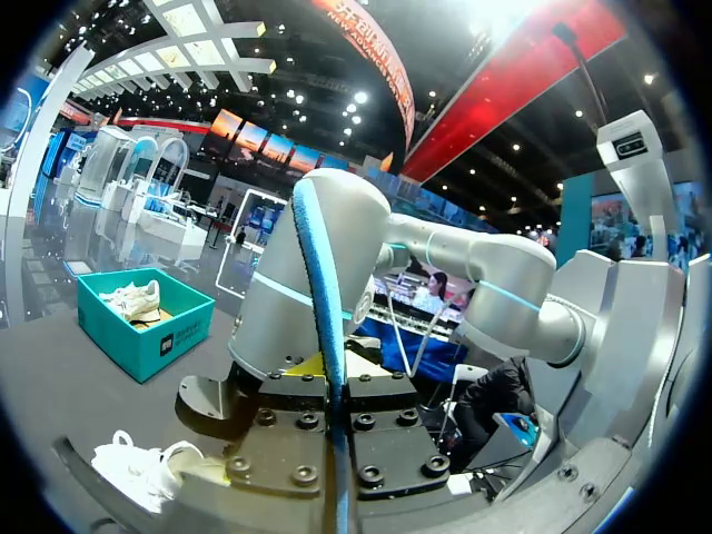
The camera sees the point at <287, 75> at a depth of 4065 millimeters.
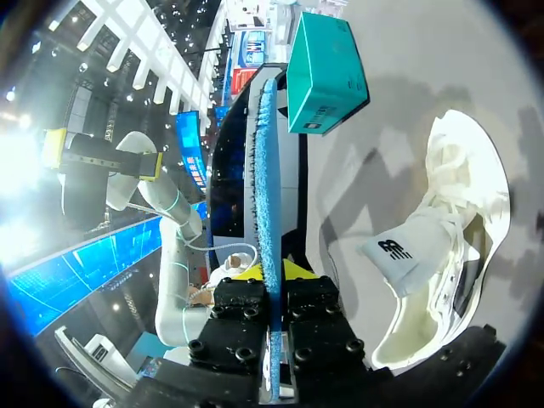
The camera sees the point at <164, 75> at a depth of 4321 millimeters.
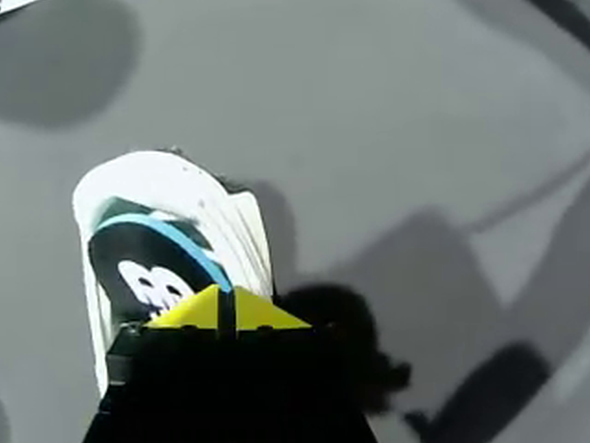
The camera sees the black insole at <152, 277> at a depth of 150 millimeters.
